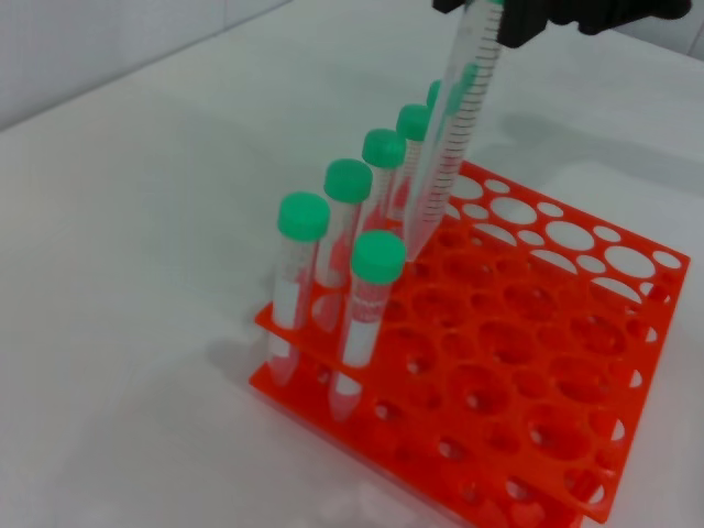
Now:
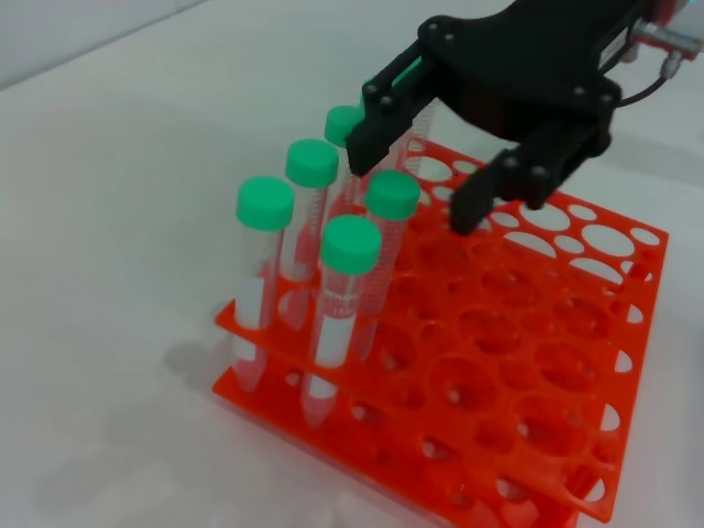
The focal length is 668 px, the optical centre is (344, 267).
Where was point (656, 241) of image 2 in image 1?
[677, 265]
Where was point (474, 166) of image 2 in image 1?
[506, 186]
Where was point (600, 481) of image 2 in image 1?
[600, 486]
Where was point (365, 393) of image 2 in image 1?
[387, 392]
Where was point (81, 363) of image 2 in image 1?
[133, 352]
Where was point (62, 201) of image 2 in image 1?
[120, 203]
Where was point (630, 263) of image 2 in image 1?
[650, 285]
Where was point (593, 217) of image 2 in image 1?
[617, 238]
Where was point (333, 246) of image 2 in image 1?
[363, 258]
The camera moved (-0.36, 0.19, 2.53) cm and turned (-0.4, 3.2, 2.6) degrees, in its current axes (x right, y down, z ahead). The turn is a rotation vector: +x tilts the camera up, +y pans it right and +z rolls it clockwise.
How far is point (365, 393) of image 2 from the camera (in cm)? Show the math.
Same point in image 1: (387, 392)
Lens distortion: small
Corrected for the turn = (387, 392) rotated by (0.4, -3.2, -2.6) degrees = (355, 386)
Shift in x = 355 - 365 = -10 px
Pixels from centre = 355 - 344 = 11 px
Depth = (focal length * move right - pixels from centre * move ahead) / shift = (668 * (-0.36) - 11 * 2.53) / (-10) = (-240.48 - 27.83) / (-10) = -268.31 / (-10) = 26.8 cm
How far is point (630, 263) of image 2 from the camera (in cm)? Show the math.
Same point in image 1: (650, 285)
Lens distortion: small
Corrected for the turn = (650, 285) rotated by (0.4, -3.2, -2.6) degrees = (606, 267)
Shift in x = 606 - 630 = -24 px
Pixels from centre = 606 - 344 = 262 px
Depth = (focal length * move right - pixels from centre * move ahead) / shift = (668 * (-0.36) - 262 * 2.53) / (-24) = (-240.48 - 662.86) / (-24) = -903.34 / (-24) = 37.6 cm
